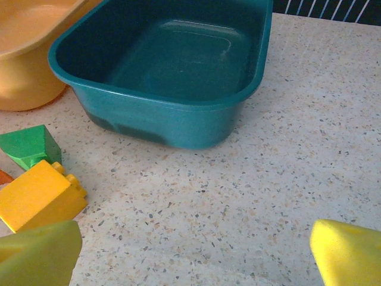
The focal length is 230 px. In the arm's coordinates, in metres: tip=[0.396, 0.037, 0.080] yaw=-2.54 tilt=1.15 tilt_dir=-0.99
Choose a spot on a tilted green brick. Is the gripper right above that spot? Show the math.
Tilted green brick: pixel (27, 145)
Going straight down, the gripper lands at: (189, 270)
Error right in the image ≈ -0.115 m
Error up in the image ≈ 0.071 m
Image right, in the arm's axes = (cos(yaw), sin(yaw)) = (cos(-2.54), sin(-2.54)) = (-0.824, -0.566)
Image up, in the arm's axes = (-sin(yaw), cos(yaw)) = (0.566, -0.824)
Move = error right * image right + error up * image up = -0.115 * (-0.824, -0.566) + 0.071 * (0.566, -0.824) = (0.135, 0.007) m
Target = tip + move = (0.396, 0.037) + (0.135, 0.007) = (0.531, 0.044) m
Length of the move = sqrt(0.135^2 + 0.007^2) = 0.135 m
Lined up (within 0.02 m)? 0.135 >= 0.02, so no
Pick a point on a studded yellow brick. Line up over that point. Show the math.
Studded yellow brick: pixel (39, 193)
Going straight down, the gripper lands at: (189, 270)
Error right in the image ≈ -0.093 m
Error up in the image ≈ 0.035 m
Image right, in the arm's axes = (cos(yaw), sin(yaw)) = (cos(-2.54), sin(-2.54)) = (-0.824, -0.566)
Image up, in the arm's axes = (-sin(yaw), cos(yaw)) = (0.566, -0.824)
Move = error right * image right + error up * image up = -0.093 * (-0.824, -0.566) + 0.035 * (0.566, -0.824) = (0.096, 0.024) m
Target = tip + move = (0.396, 0.037) + (0.096, 0.024) = (0.492, 0.061) m
Length of the move = sqrt(0.096^2 + 0.024^2) = 0.099 m
Lined up already (within 0.02 m)? 0.099 >= 0.02, so no
